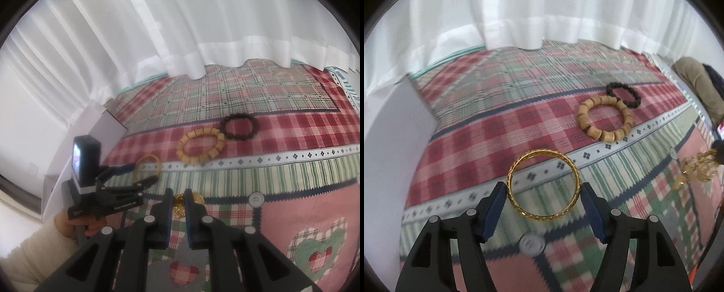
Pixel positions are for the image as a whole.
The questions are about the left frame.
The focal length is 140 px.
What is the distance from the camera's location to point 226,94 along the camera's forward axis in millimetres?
301

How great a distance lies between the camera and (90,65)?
1.456 ft

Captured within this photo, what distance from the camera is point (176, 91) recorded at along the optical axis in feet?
1.307

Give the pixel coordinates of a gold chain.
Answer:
(179, 205)

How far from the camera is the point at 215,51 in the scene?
0.336m

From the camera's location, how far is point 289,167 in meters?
0.166

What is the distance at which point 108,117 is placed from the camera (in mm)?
342

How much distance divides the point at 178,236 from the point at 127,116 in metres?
0.410

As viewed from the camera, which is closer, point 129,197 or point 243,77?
point 129,197

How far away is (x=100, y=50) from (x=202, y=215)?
674mm

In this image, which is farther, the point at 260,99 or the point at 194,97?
the point at 194,97

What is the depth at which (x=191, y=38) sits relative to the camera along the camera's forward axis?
0.281 metres

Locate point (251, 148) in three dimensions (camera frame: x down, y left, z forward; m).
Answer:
(-0.010, -0.126, 0.213)

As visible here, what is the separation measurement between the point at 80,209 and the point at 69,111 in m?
0.988

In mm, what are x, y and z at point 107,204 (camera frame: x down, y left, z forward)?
(69, 98, 166)

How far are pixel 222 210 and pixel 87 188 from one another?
19.3 cm

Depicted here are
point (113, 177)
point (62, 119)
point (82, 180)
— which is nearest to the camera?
point (82, 180)

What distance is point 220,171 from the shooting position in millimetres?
219
